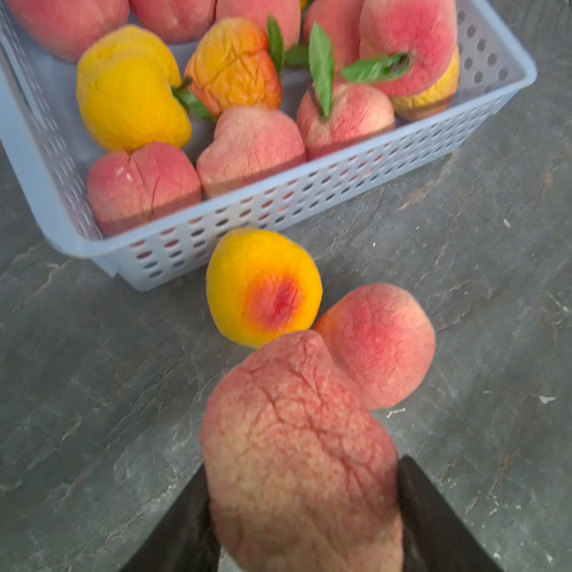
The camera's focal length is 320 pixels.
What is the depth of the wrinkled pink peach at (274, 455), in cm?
8.2
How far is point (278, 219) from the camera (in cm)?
22.9
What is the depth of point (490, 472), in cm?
23.4
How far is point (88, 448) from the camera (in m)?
0.184
